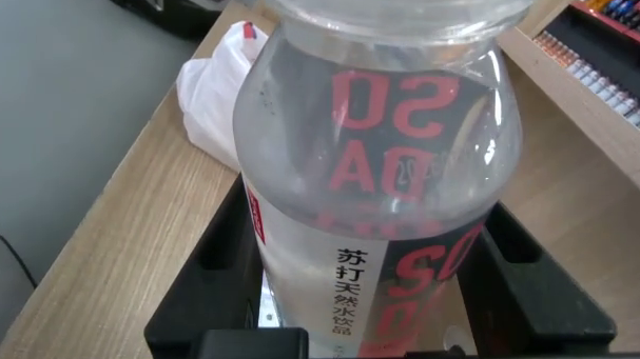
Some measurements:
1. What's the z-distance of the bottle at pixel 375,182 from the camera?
6.2 cm.
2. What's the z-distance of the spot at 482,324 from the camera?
8.7 cm.
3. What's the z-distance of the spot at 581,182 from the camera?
32.5 cm.
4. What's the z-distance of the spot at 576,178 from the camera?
33.1 cm.
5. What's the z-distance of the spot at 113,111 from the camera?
124.5 cm.
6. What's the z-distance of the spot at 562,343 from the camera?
6.4 cm.
